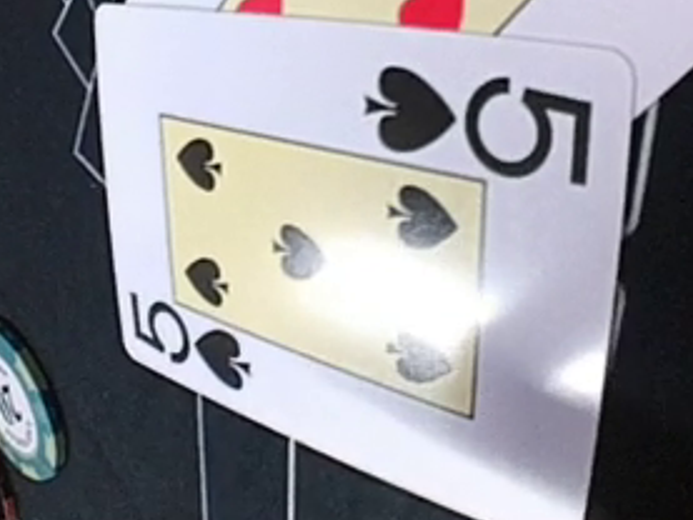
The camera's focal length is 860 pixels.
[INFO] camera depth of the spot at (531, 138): 89 mm.
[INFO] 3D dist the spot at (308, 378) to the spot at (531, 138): 52 mm.
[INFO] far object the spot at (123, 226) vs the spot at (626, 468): The spot at (123, 226).
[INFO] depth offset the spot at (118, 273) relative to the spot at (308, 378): 23 mm.
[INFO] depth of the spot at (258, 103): 113 mm.
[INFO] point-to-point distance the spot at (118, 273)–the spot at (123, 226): 10 mm.
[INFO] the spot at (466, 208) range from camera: 97 mm.
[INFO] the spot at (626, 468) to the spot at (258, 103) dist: 66 mm.
